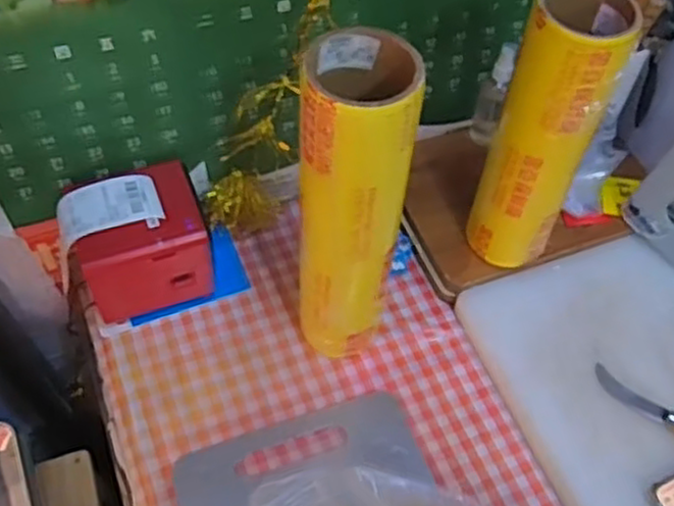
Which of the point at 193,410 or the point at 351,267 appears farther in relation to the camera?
the point at 193,410

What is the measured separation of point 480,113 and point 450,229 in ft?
0.539

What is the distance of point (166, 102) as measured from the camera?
751 millimetres

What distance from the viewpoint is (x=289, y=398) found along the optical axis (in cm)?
76.4

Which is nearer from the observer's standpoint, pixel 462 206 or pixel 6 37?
pixel 6 37

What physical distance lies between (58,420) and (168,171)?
1.456 ft

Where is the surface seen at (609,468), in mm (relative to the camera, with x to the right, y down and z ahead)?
(260, 206, 691)

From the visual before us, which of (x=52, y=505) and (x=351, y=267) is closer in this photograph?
(x=351, y=267)

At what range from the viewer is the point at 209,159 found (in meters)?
0.826

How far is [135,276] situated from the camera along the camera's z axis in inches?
29.66

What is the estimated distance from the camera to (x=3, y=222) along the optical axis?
30.72 inches

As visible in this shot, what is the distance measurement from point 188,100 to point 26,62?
0.159 metres

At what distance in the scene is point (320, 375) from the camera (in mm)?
774

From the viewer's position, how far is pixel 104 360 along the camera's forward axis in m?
0.787

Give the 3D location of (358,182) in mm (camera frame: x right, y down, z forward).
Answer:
(16, -54, 560)

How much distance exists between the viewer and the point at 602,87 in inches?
23.69

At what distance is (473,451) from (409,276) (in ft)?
0.706

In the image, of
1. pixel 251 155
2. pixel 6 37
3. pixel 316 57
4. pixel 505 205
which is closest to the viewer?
pixel 316 57

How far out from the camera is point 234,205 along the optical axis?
82.0 cm

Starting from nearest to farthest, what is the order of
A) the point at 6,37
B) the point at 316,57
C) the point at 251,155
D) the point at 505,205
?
the point at 316,57 → the point at 6,37 → the point at 505,205 → the point at 251,155

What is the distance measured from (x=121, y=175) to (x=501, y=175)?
1.262 ft

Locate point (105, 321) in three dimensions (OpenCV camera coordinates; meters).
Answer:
(-0.243, 0.072, 0.786)

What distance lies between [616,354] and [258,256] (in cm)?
41.0
